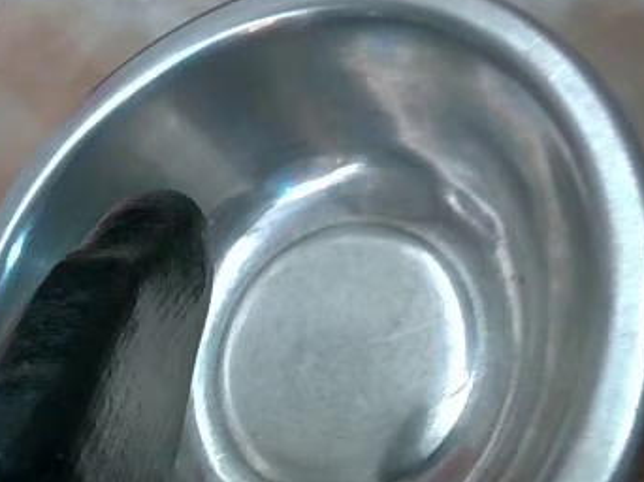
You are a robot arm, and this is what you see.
**Question:** is the surface at column 605, row 292 further away than 4.2cm from cam
**Answer:** yes

**Question:** is the surface at column 560, row 189 further away than 8cm from cam
**Answer:** yes

**Question:** is the surface at column 191, row 130 further away than 40cm from cam
**Answer:** no

**Question:** is the surface at column 407, row 343 further away than 6cm from cam
**Answer:** yes

**Question:** is the surface at column 437, row 234 further away than 23cm from cam
**Answer:** no

